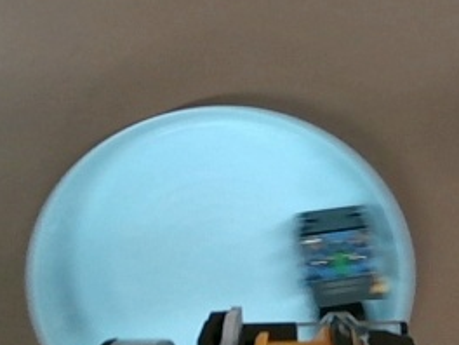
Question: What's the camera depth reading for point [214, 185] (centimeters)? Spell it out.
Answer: thirty-three centimetres

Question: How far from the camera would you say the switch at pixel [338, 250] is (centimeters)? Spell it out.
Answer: thirty-two centimetres

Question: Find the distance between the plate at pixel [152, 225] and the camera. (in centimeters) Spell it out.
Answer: thirty-four centimetres

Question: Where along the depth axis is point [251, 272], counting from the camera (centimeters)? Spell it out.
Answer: thirty-five centimetres

